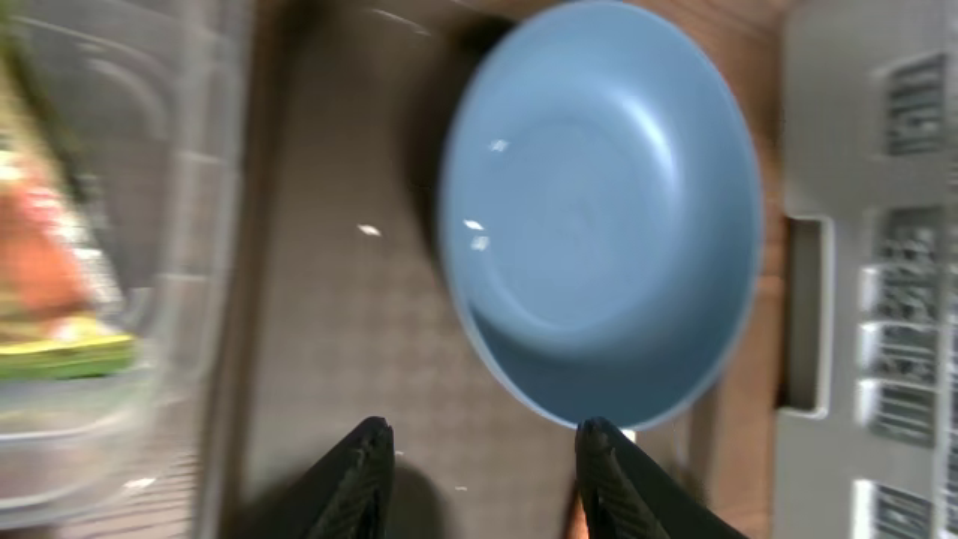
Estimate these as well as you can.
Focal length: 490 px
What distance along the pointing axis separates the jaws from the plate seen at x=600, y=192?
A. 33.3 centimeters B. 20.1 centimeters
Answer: B
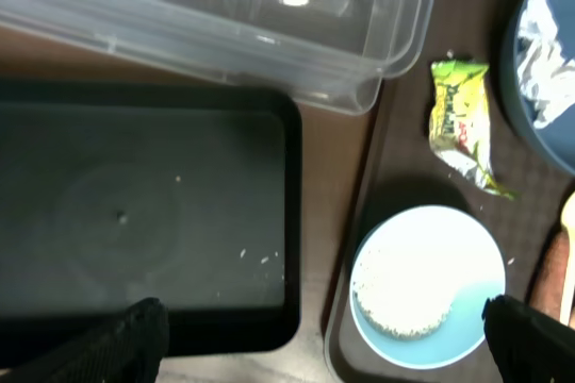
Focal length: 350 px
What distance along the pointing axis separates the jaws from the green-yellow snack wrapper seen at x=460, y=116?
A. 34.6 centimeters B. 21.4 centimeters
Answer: B
